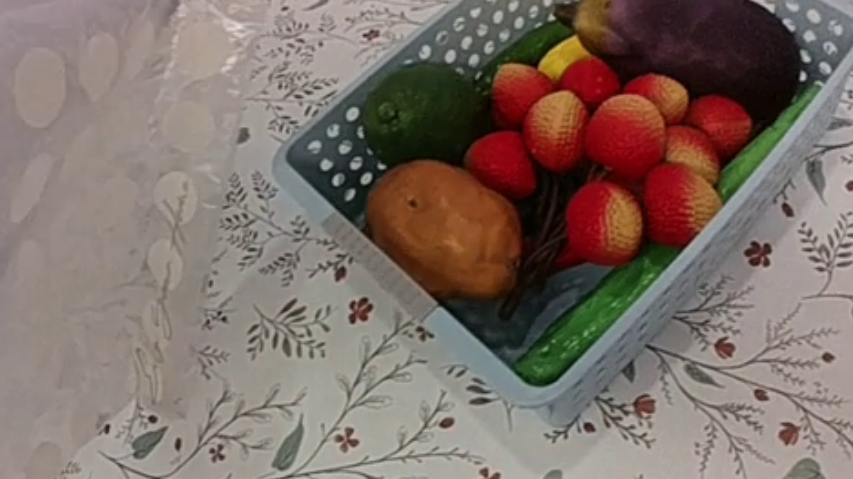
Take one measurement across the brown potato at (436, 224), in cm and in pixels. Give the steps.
Real size ≈ 8.1 cm
Edge pixels: (378, 184), (515, 278)
Size in pixels = √((515 − 378)² + (278 − 184)²) = 166 px
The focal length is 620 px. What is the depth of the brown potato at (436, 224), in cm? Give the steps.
Depth = focal length × real size / size in pixels = 620 × 8.1 / 166 = 30.3 cm
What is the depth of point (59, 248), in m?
0.25
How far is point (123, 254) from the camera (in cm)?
29.3
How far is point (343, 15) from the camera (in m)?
0.50
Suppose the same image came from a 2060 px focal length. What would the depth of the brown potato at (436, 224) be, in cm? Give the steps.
Depth = focal length × real size / size in pixels = 2060 × 8.1 / 166 = 100.5 cm
